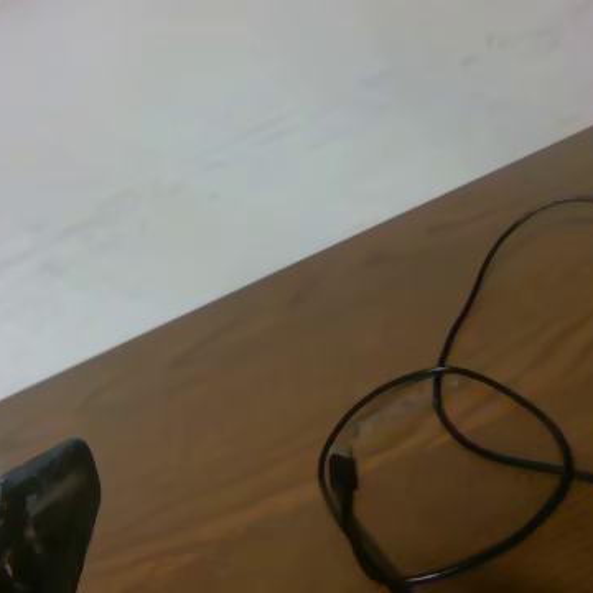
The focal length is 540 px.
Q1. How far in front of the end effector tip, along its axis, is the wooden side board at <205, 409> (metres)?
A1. 0.295

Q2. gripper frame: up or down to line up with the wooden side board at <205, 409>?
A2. down

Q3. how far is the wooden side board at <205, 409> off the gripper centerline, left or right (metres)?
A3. 0.122 to the left

